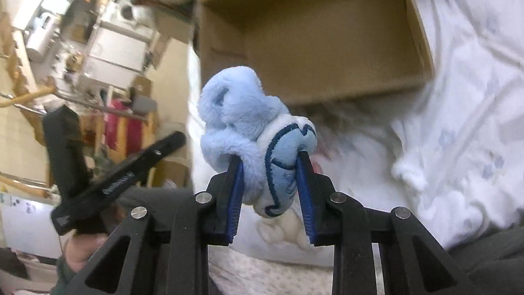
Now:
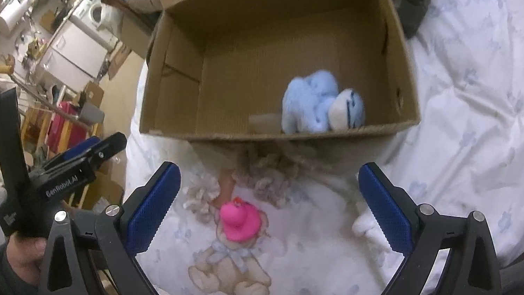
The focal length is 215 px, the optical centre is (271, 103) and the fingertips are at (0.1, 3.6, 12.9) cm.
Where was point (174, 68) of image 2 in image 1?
[221, 51]
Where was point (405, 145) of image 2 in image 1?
[432, 96]
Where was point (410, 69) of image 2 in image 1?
[423, 31]
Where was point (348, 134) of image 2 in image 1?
[378, 90]
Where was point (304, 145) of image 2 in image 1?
[344, 102]
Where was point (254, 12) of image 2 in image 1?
out of view
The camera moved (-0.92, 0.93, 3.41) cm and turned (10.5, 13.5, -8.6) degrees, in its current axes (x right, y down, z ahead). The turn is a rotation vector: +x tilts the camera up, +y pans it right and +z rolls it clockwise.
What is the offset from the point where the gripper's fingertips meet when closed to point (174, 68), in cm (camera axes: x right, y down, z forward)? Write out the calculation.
Match in image 1: (221, 51)
Lens distortion: small
With the camera's turn undone = (221, 51) rotated by (-10.5, -13.5, 8.6) degrees = (172, 78)
Parallax in y = 78 − 68 = 10 px
Pixels from centre = 78 − 103 = -25 px
Depth = (focal length × move down − pixels from centre × move ahead) ÷ parallax = (215 × 0.93 − (-25) × 3.41) ÷ 10 = (199.95 − (-85.25)) ÷ 10 = 285.2 ÷ 10 = 28.5 cm
Right of the camera ≈ -14.0 cm
Down from the camera ≈ -5.0 cm
From the fingertips = (right, down, depth) − fingertips = (-14.0, -5.0, 28.5) − (0.1, 3.6, 12.9) = (-14.1, -8.6, 15.6) cm
Is that point where the fingertips would close? no
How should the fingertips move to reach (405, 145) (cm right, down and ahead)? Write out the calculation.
Match in image 1: (432, 96)
Lens distortion: too large to triangulate
Depth ≈ 18.1 cm
Right of the camera ≈ 13.3 cm
Down from the camera ≈ 4.2 cm
From the fingertips = (right, down, depth) − fingertips = (13.3, 4.2, 18.1) − (0.1, 3.6, 12.9) = (13.2, 0.6, 5.2) cm
Is that point where the fingertips would close? no
